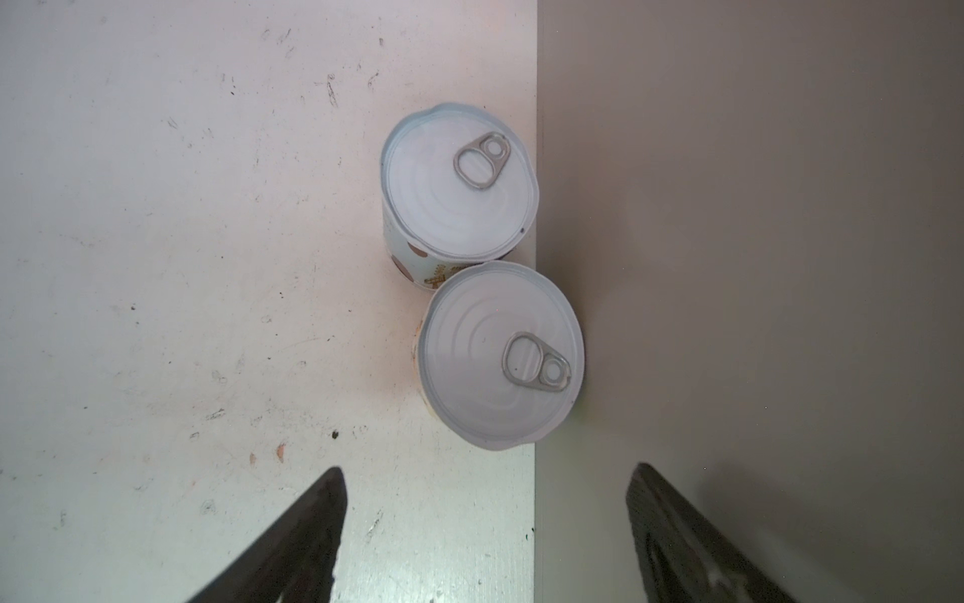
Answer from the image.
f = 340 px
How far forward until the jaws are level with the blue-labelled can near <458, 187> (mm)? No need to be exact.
99

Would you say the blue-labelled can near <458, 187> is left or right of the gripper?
left

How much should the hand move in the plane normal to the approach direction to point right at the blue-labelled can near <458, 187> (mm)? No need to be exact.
left 10, up 59

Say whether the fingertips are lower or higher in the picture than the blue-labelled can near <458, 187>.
lower

